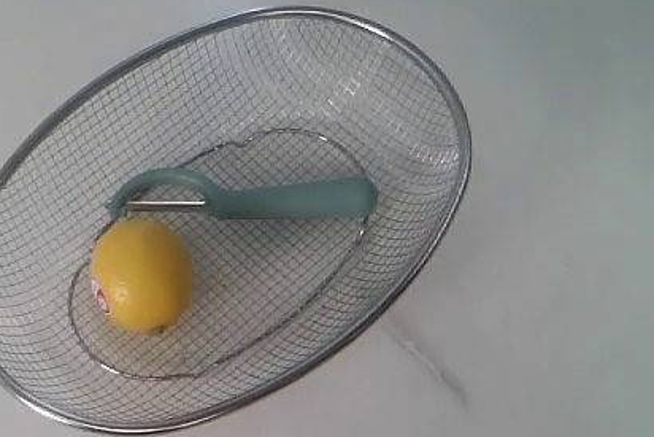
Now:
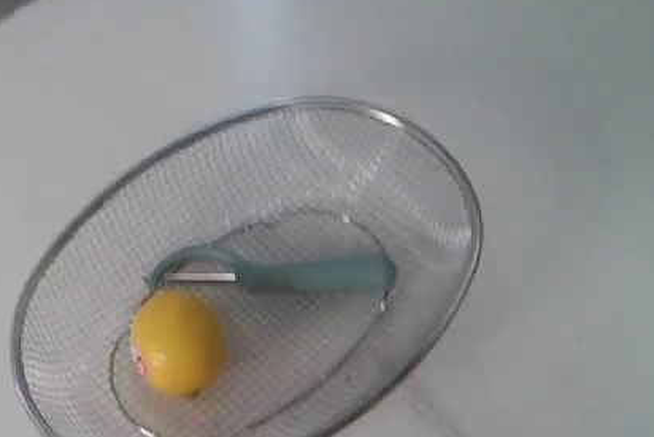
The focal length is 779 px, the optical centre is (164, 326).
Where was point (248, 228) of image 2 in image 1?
[218, 148]
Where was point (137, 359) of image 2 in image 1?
[98, 293]
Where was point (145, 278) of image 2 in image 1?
[106, 204]
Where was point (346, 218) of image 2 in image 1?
[324, 138]
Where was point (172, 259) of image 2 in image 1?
[135, 183]
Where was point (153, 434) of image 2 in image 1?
[116, 371]
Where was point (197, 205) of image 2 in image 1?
[163, 123]
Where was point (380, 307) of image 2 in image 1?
[359, 233]
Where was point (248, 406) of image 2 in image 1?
[218, 341]
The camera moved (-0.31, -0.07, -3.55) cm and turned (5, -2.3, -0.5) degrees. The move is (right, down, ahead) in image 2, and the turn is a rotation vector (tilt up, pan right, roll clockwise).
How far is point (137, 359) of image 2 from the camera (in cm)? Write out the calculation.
In image 1: (98, 293)
Lens distortion: small
Without the rotation = (98, 293) rotated by (-5, 2.3, 0.5) degrees = (129, 361)
Shift in x = 129 - 137 = -8 px, too small to triangulate
Depth by eye ~ 47.2 cm
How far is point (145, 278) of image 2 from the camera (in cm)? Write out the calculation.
In image 1: (106, 204)
Lens distortion: small
Without the rotation = (106, 204) rotated by (-5, 2.3, 0.5) degrees = (139, 273)
Shift in x = 139 - 145 = -6 px, too small to triangulate
Depth by eye ~ 53.2 cm
